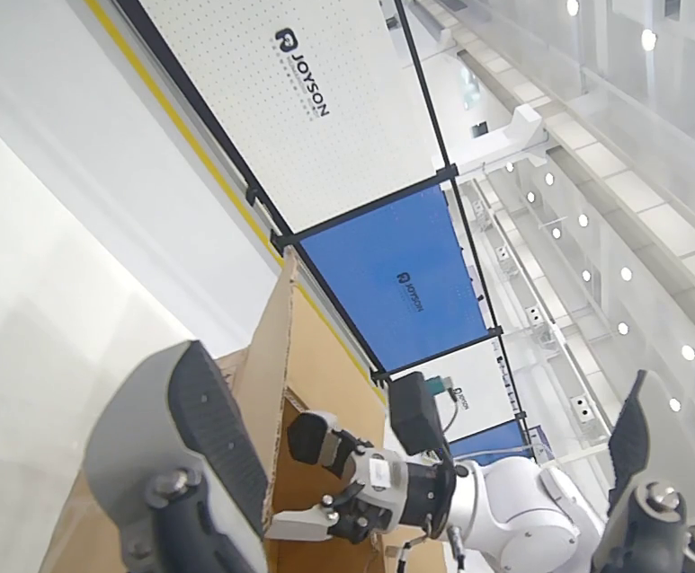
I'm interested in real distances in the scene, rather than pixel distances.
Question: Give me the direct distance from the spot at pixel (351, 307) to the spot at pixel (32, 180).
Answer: About 2.67 metres

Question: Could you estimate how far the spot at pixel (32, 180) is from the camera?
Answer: About 0.50 metres

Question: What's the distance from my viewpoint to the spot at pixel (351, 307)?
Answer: About 3.13 metres

